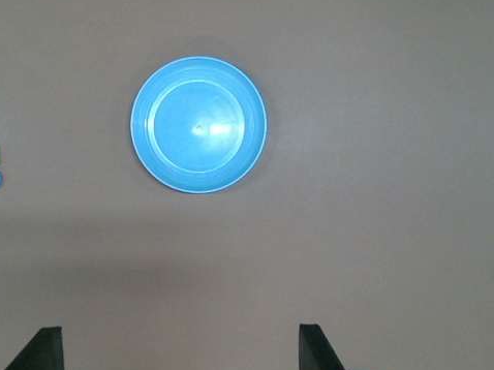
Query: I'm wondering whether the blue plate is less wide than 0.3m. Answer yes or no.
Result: yes
